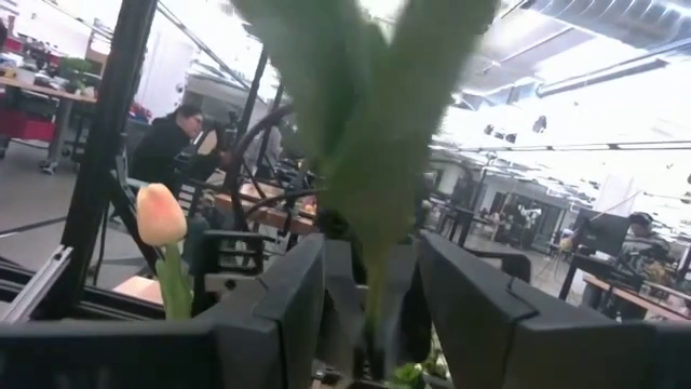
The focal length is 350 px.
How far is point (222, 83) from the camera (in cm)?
383.6
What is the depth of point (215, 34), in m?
3.779
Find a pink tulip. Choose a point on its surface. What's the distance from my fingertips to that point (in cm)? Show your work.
Where the fingertips would meet: pixel (377, 252), depth ≈ 10.9 cm
Pink tulip: pixel (162, 225), depth ≈ 24.8 cm
Forward = object depth − fingertip depth = 24.8 − 10.9 = 13.9 cm
Right of the fingertips ≈ -13.9 cm
Down from the fingertips ≈ 0.5 cm
Straight-line distance = √(forward² + right² + down²) = √(13.9² + (-13.9)² + 0.5²) = 19.7 cm
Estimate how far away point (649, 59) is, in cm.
327.7
